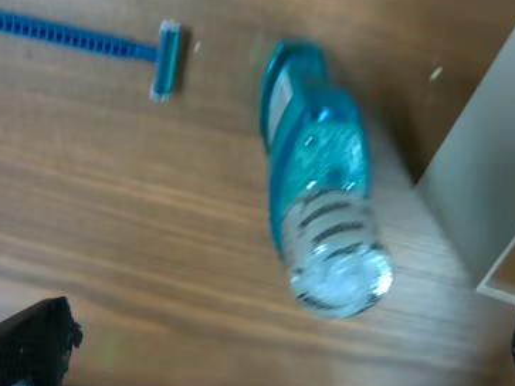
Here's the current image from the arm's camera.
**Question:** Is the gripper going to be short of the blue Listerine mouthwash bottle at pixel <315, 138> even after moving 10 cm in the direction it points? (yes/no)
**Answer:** No.

